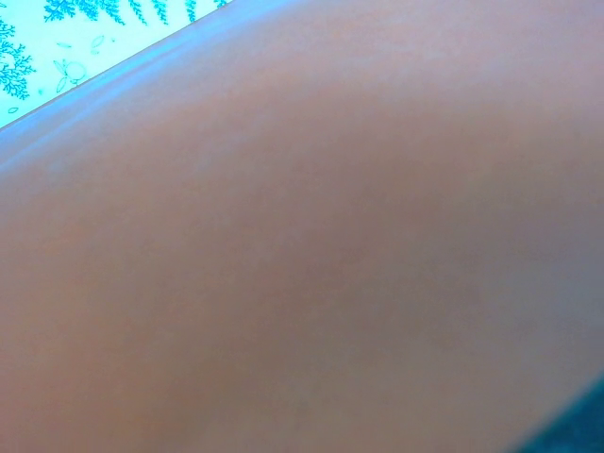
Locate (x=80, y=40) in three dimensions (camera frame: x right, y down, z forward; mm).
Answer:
(-124, -110, 212)

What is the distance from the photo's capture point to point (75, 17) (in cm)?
20.8

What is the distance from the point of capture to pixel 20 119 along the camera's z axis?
20.7cm

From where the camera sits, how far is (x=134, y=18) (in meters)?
0.221

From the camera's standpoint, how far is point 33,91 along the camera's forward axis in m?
0.210

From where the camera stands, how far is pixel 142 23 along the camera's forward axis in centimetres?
22.3

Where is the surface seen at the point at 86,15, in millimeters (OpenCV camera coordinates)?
(-119, -123, 209)

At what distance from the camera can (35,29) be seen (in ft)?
0.661

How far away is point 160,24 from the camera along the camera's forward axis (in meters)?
0.228

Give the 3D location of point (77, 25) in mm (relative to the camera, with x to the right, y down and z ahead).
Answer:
(-124, -117, 209)

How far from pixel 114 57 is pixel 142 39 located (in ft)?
0.067

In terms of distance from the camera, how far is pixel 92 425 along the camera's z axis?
28 mm

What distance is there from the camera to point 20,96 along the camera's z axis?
0.683 ft
